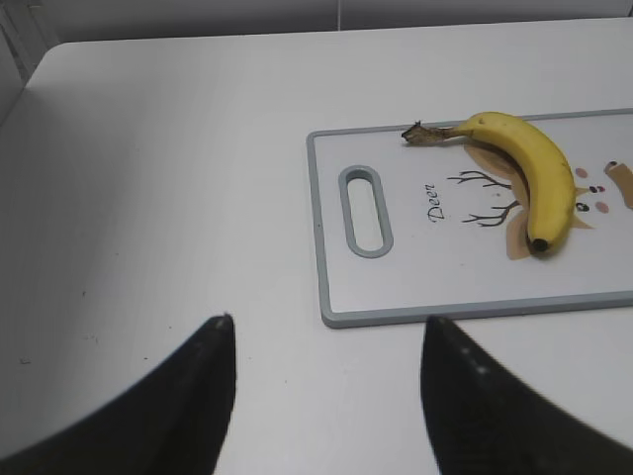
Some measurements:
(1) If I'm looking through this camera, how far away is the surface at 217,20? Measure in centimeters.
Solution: Approximately 67.8 centimeters.
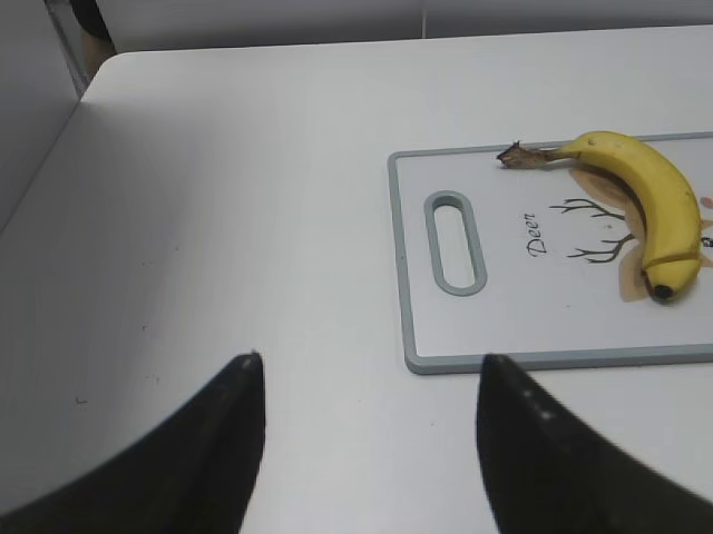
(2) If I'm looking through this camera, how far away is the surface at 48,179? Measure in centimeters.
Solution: Approximately 52.6 centimeters.
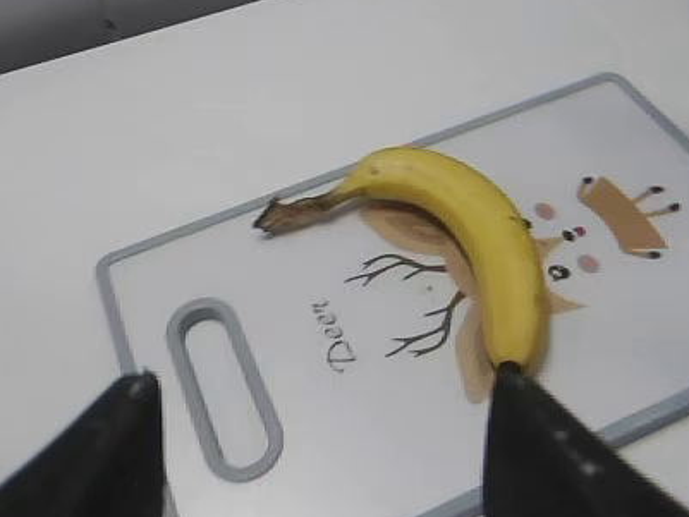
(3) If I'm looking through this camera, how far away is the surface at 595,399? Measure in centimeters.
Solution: Approximately 43.3 centimeters.
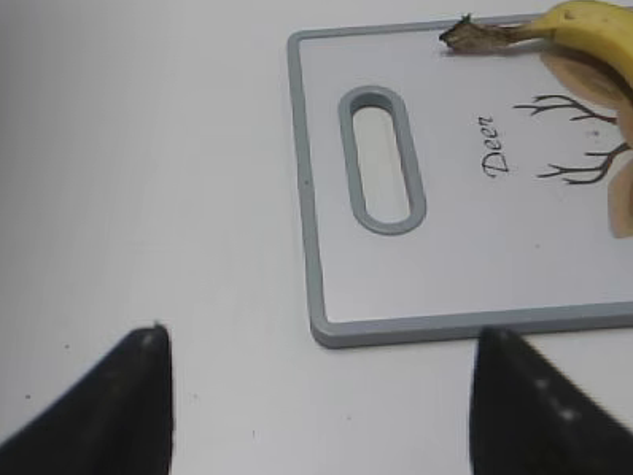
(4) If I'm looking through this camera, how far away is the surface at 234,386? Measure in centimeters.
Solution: Approximately 36.7 centimeters.
